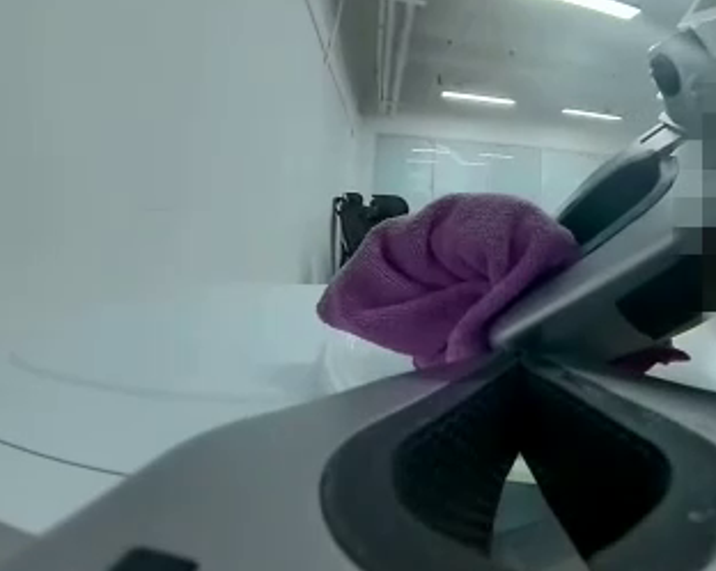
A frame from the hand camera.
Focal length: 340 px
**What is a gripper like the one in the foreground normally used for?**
It is used for grasping and holding objects.

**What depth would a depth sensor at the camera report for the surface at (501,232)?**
10.9 cm.

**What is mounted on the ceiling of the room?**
Bright strip lights.

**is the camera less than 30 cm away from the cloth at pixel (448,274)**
Yes.

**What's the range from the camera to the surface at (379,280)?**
13.8 cm.

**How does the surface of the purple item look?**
It has a soft, fuzzy texture with folds and creases.

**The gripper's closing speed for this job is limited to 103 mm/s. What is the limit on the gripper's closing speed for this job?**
The gripper's closing speed is limited to 103 mm/s.

